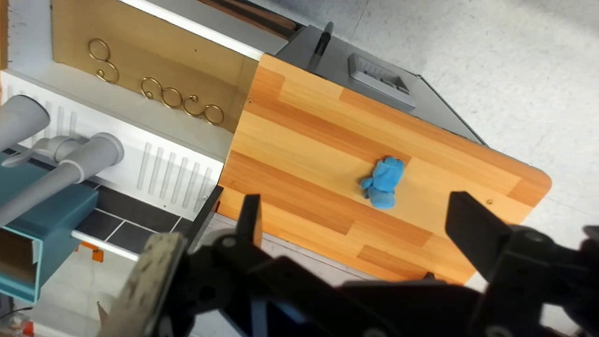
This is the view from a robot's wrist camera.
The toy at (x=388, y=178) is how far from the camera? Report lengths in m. approx. 0.423 m
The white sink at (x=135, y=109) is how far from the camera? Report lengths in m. approx. 0.516 m
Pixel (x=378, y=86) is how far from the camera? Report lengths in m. approx. 0.509 m
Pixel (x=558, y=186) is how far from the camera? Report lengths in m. approx. 1.059 m
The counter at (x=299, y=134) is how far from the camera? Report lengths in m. approx. 0.451 m
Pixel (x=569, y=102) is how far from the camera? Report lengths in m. approx. 0.945 m
